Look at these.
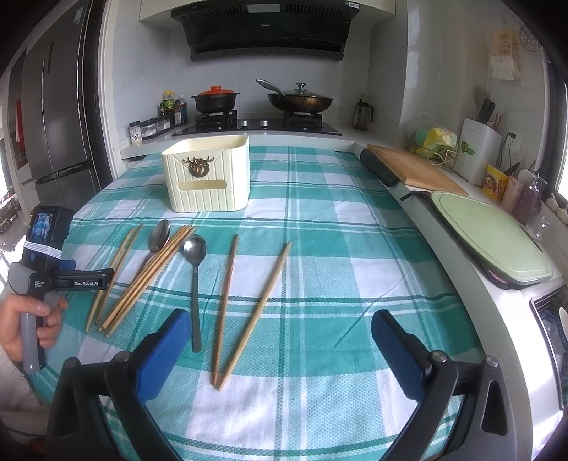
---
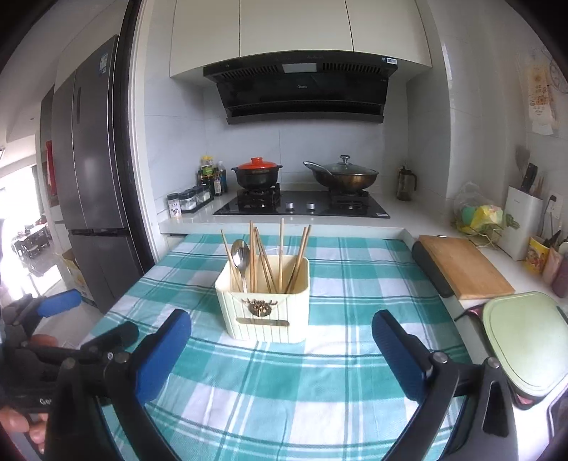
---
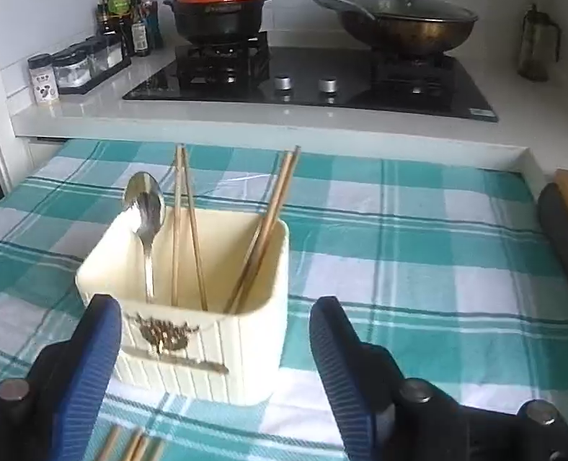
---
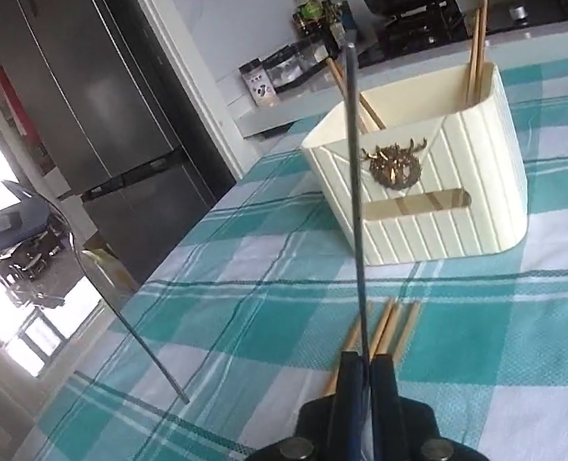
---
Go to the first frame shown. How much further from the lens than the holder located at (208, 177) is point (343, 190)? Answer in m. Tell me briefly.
by 0.136 m
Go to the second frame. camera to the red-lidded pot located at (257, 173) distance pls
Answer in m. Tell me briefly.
0.996 m or so.
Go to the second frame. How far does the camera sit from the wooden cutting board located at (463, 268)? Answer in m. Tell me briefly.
It's 0.426 m away.
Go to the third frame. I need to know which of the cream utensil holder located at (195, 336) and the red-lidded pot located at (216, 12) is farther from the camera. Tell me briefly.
The red-lidded pot is further away.
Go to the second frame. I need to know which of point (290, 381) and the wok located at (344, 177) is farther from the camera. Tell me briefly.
It's the wok located at (344, 177).
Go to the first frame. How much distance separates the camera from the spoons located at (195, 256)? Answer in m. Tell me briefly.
Around 0.302 m.
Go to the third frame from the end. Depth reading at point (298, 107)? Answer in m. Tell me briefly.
Point (298, 107) sits about 1.065 m away.
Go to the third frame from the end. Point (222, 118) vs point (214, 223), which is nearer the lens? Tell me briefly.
I'd say point (214, 223).
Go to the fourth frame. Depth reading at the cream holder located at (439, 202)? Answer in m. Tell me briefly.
About 0.306 m from the camera.
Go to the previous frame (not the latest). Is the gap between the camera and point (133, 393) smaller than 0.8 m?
yes
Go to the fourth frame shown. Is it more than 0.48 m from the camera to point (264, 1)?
yes
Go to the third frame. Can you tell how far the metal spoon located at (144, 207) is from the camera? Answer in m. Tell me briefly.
About 0.401 m from the camera.
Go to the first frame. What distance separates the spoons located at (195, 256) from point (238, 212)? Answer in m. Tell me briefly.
That's roughly 0.141 m.
